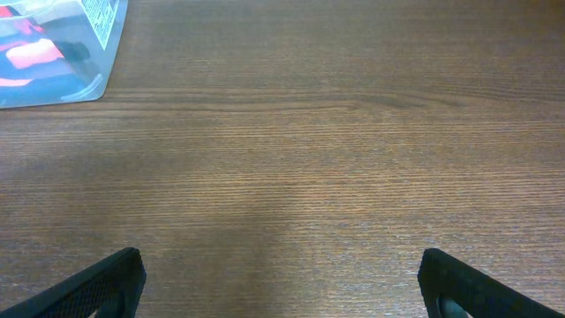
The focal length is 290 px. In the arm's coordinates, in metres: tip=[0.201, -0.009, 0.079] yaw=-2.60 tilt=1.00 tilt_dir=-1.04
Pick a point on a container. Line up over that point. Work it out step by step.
Container: at (59, 34)
Spot straight below the gripper: (276, 298)
Error right in the image ≈ -0.165 m
Error up in the image ≈ 0.169 m
Image right, in the arm's axes = (cos(yaw), sin(yaw)) = (cos(-2.60), sin(-2.60)) = (-0.857, -0.516)
Image up, in the arm's axes = (-sin(yaw), cos(yaw)) = (0.516, -0.857)
Move = error right × image right + error up × image up = -0.165 × (-0.857, -0.516) + 0.169 × (0.516, -0.857) = (0.229, -0.060) m
Goal = tip + move = (0.201, -0.009) + (0.229, -0.060) = (0.430, -0.069) m
Length of the move = √(0.229² + (-0.060)²) = 0.237 m
Already lined up (within 0.02 m)? 0.237 ≥ 0.02, so no
